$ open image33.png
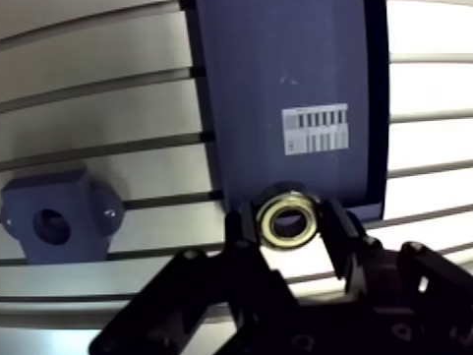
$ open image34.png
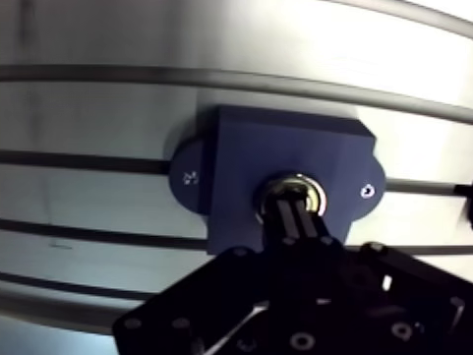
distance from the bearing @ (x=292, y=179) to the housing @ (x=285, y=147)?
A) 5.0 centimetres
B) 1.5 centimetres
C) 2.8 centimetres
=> B
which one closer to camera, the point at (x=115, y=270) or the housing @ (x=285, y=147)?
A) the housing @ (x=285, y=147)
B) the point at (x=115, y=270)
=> A
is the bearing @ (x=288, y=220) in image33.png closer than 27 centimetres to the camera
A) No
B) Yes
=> B
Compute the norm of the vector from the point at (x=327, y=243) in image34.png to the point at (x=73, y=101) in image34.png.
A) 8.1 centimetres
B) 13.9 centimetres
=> B
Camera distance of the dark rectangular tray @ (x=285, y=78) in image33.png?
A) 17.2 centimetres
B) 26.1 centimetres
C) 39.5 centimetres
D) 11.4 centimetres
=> B
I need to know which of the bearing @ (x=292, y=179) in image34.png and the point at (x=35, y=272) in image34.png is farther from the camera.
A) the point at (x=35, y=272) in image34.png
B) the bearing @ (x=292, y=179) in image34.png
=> A
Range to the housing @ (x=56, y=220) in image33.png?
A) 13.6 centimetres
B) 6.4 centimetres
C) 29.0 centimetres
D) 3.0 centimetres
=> C
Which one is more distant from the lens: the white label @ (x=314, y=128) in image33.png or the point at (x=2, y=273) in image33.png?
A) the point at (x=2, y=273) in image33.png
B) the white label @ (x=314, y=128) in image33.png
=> A
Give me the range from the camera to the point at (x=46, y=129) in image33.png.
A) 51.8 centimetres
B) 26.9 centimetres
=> B
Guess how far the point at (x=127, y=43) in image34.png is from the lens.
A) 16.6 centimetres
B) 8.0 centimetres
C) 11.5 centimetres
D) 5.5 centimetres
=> A
